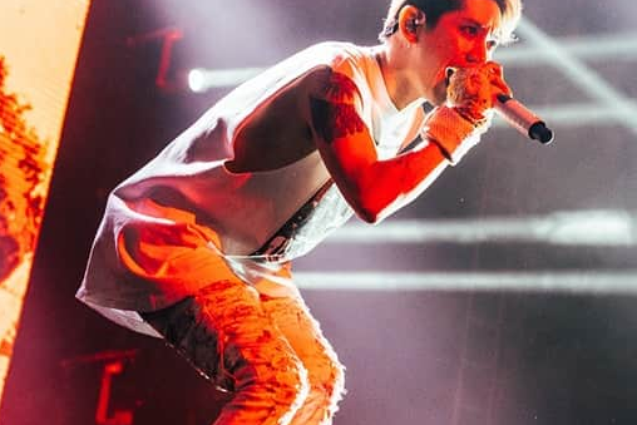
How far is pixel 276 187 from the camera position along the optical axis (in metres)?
2.64

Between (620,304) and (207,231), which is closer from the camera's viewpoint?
(207,231)

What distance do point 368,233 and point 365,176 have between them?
456 cm

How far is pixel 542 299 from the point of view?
21.1 feet

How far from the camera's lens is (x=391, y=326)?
21.7 feet

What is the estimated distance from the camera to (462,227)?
22.2ft

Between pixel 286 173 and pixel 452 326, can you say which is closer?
pixel 286 173

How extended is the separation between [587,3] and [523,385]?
2.21 m

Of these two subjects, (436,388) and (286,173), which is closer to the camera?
(286,173)

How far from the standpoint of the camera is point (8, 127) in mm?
6805

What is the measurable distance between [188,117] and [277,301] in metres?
4.99

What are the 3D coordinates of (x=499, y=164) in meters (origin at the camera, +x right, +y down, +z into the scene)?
(1.09, -0.29, 6.89)

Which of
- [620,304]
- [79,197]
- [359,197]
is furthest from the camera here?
[79,197]

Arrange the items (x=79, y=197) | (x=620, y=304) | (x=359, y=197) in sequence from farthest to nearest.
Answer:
1. (x=79, y=197)
2. (x=620, y=304)
3. (x=359, y=197)

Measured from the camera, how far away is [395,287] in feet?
22.0

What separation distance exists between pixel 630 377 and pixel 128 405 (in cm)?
296

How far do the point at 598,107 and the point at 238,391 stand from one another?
4.57 m

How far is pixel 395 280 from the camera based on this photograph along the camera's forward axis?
22.0ft

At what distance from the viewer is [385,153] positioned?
2.86 meters

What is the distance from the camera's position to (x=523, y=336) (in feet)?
21.0

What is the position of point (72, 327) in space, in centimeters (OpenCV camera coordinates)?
(-151, 71, 706)

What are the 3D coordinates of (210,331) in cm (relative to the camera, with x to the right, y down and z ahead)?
(-24, 26, 251)

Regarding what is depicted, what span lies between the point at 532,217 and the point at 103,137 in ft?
9.12
